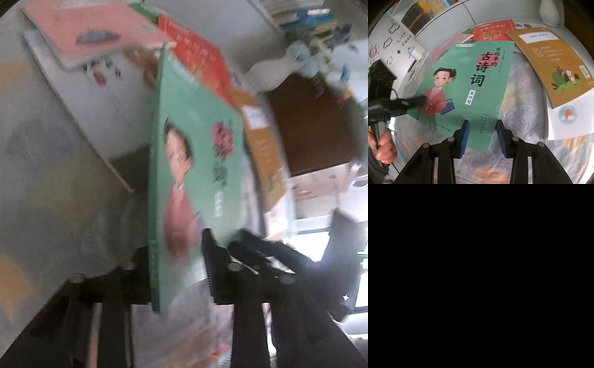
Roughly how far is the pink book at <447, 47> from the point at <455, 54> in the actual scene?
1. 367 millimeters
2. 749 millimeters
3. 180 millimeters
4. 1529 millimeters
3.
I need the actual distance from the patterned tablecloth at <523, 113> to the red book at <492, 32>, not the on-screen one.
1. 245 millimeters
2. 673 millimeters
3. 147 millimeters
4. 406 millimeters
1.
Depth-wise, which is further back, the brown book at <551, 63> or the red book at <492, 32>?
1. the red book
2. the brown book
1.
Which one is deeper in the image, the pink book at <447, 47> or the green book at <466, 88>?
1. the pink book
2. the green book
1.
Less than 200 millimeters between the lens and the patterned tablecloth at <523, 113>?
1. Yes
2. No
1.
For this image, determine the depth of the point at <497, 33>.
1. 410 millimeters
2. 198 millimeters
2.
